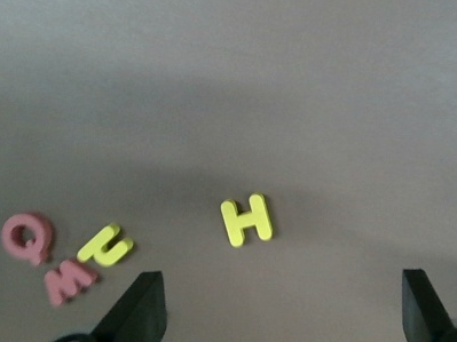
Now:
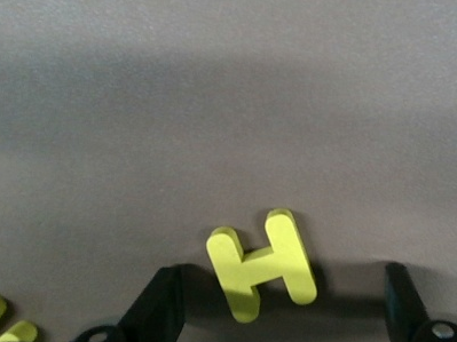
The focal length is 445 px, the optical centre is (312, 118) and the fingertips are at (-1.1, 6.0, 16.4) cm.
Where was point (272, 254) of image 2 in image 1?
[251, 214]
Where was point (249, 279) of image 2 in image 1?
[239, 225]
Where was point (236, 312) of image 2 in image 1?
[232, 240]
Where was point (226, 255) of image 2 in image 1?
[229, 212]
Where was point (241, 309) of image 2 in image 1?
[234, 239]
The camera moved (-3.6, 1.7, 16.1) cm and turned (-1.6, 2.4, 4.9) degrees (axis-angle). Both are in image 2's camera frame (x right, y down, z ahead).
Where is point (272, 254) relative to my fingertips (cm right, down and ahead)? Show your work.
Same point in image 1: (251, 214)
Lens distortion: small
Corrected for the turn = (251, 214) rotated by (1.6, -2.4, -4.9) degrees = (240, 207)
Shift in y = 207 - 254 = -47 px
Pixels from centre = 207 - 118 = 89 px
Depth = (focal length · move down - pixels from centre · move ahead) / shift = (445 · 1.7 - 89 · 16.1) / (-47) = (756.5 - 1432.9) / (-47) = -676.4 / (-47) = 14.4 cm
Right of the camera = (x - centre x) · depth / focal length = (272 - 312) · 14.4 / 445 = -1.3 cm
Down from the camera = (y - centre y) · depth / focal length = (254 - 118) · 14.4 / 445 = 4.4 cm
From the fingertips = (right, down, depth) - fingertips = (-1.3, 4.4, 14.4) - (-1.1, 6.0, 16.4) = (-0.2, -1.6, -2.0) cm
Would closing now pinch that exact spot? no
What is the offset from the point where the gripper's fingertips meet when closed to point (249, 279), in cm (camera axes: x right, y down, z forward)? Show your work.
Same point in image 1: (239, 225)
Lens distortion: small
Corrected for the turn = (239, 225) rotated by (1.6, -2.4, -4.9) degrees = (229, 219)
Shift in y = 219 - 279 = -60 px
Pixels from centre = 219 - 118 = 101 px
Depth = (focal length · move down - pixels from centre · move ahead) / shift = (445 · 1.7 - 101 · 16.1) / (-60) = (756.5 - 1626.1) / (-60) = -869.6 / (-60) = 14.5 cm
Right of the camera = (x - centre x) · depth / focal length = (249 - 312) · 14.5 / 445 = -2.1 cm
Down from the camera = (y - centre y) · depth / focal length = (279 - 118) · 14.5 / 445 = 5.2 cm
From the fingertips = (right, down, depth) - fingertips = (-2.1, 5.2, 14.5) - (-1.1, 6.0, 16.4) = (-1.0, -0.8, -1.9) cm
Would closing now pinch that exact spot? yes
